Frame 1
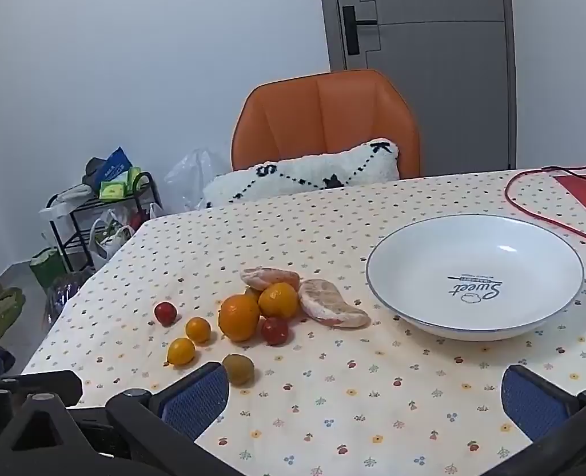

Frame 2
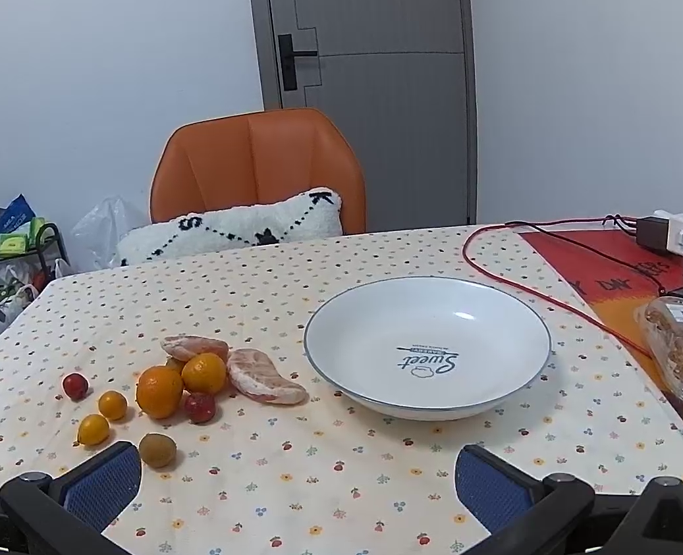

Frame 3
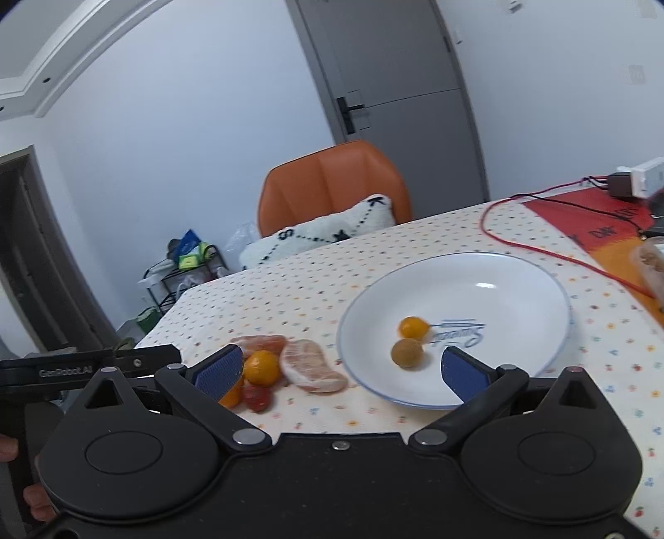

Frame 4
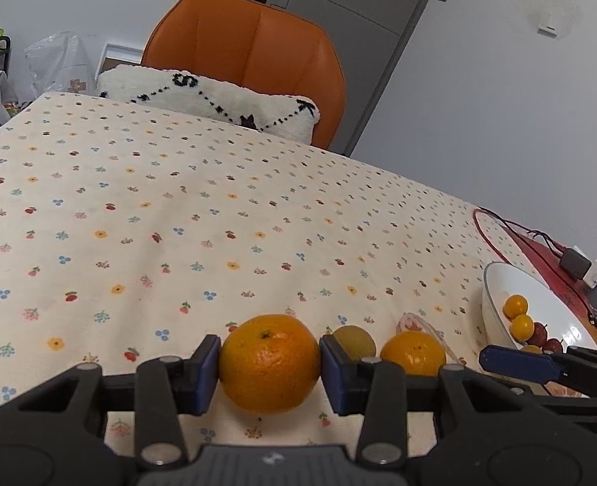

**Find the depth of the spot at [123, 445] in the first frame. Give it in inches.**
Estimated at 3.2 inches.

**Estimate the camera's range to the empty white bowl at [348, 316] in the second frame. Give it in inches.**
About 18.1 inches.

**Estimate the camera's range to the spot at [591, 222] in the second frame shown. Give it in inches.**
That's 29.7 inches.

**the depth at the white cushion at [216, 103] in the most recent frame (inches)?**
The camera is 27.0 inches from the white cushion at [216, 103] in the most recent frame.

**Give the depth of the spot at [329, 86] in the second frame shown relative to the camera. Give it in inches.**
I'd say 74.9 inches.

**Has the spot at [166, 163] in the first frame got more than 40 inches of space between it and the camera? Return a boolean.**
true

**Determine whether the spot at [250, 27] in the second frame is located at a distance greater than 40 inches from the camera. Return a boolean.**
true

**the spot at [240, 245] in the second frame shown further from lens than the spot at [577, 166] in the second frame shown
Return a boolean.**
false

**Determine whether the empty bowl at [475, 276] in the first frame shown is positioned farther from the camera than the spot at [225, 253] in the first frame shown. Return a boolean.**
false

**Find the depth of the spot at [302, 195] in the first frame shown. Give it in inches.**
Somewhere near 28.2 inches.

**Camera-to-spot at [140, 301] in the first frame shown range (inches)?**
I'd say 19.8 inches.

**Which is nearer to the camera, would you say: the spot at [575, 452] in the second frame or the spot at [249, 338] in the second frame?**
The spot at [575, 452] in the second frame is the nearer one.

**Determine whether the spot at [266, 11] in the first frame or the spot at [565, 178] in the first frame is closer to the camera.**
It's the spot at [565, 178] in the first frame.

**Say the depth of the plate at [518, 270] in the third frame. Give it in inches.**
Roughly 10.9 inches from the viewpoint.

